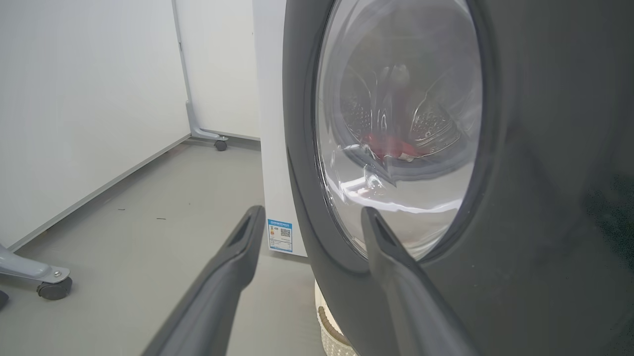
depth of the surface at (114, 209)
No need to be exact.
778 mm
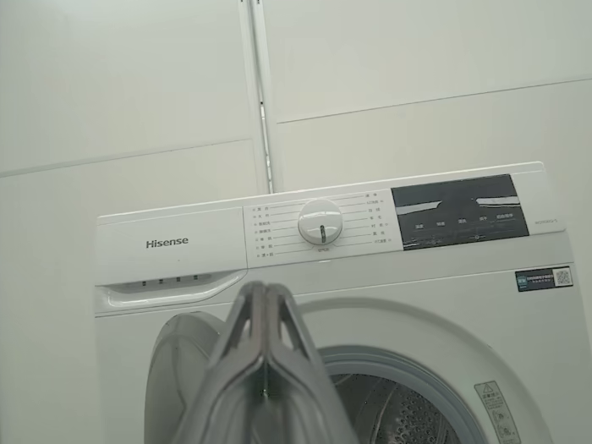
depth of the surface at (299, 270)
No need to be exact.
459 mm
